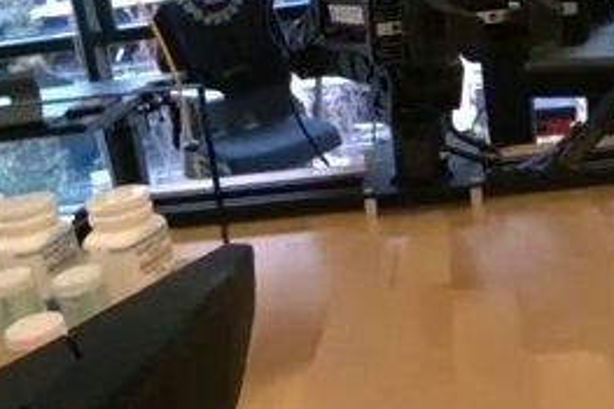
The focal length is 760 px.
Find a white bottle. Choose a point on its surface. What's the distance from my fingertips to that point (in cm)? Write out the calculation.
Where the fingertips would meet: at (460, 287), depth ≈ 11.0 cm
White bottle: at (127, 244), depth ≈ 48.6 cm
Forward = object depth − fingertip depth = 48.6 − 11.0 = 37.6 cm
Right of the fingertips ≈ -17.9 cm
Down from the fingertips ≈ 3.8 cm
Distance = √(forward² + right² + down²) = √(37.6² + (-17.9)² + 3.8²) = 41.8 cm
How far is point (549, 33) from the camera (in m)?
0.581
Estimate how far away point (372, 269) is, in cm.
63.8
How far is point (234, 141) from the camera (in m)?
2.850
